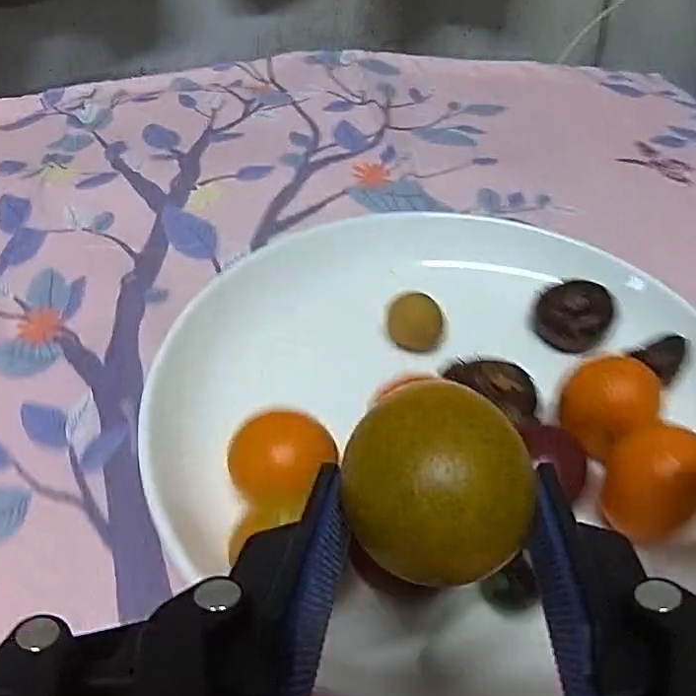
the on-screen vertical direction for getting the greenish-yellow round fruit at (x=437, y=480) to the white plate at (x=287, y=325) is up
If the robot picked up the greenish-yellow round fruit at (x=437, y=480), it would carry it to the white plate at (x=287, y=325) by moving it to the left in the frame.
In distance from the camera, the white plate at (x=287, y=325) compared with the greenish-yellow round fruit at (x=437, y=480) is farther.
